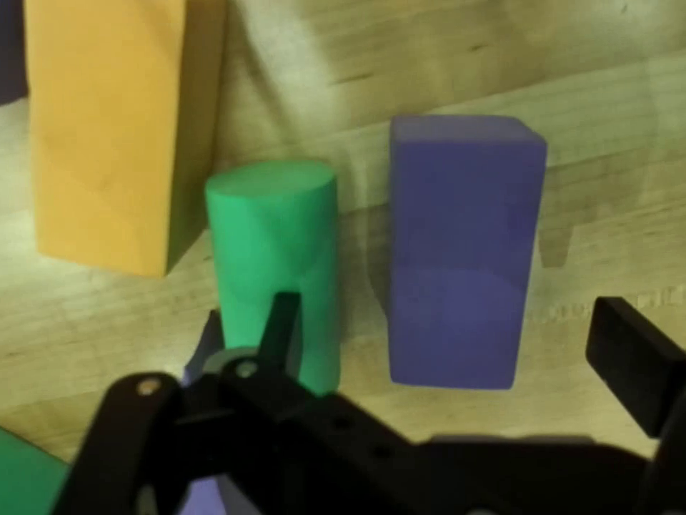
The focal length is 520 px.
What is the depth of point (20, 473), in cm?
20.6
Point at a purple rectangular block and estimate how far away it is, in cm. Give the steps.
Pixel: (461, 257)
Edge pixels: (390, 250), (532, 253)
Apparent size = √((532 − 390)² + (253 − 250)²) = 142 px
Real size ≈ 3.6 cm
Distance from the camera = focal length × real size ÷ apparent size = 520 × 3.6 ÷ 142 = 13.2 cm
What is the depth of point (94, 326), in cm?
19.7
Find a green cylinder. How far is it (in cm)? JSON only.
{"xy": [276, 249], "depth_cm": 14.2}
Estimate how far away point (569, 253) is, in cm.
17.8
